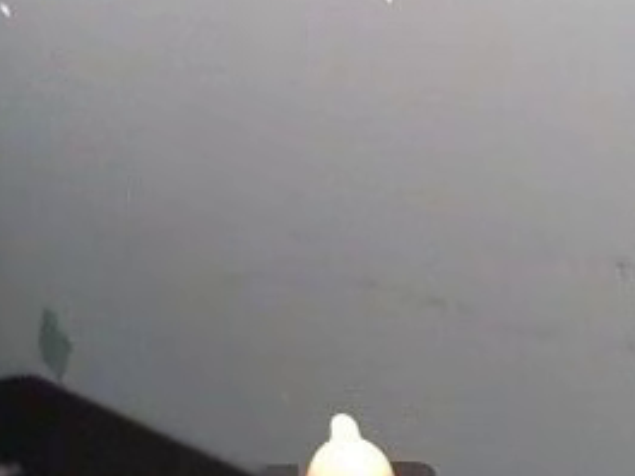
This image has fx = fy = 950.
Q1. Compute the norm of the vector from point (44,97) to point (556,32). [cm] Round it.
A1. 50 centimeters

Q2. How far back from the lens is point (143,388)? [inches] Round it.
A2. 33 inches

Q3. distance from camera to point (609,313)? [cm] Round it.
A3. 48 centimeters

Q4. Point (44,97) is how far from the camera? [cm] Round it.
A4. 80 centimeters

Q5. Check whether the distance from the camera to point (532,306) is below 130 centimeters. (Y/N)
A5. Y

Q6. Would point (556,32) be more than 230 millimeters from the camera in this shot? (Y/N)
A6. Y

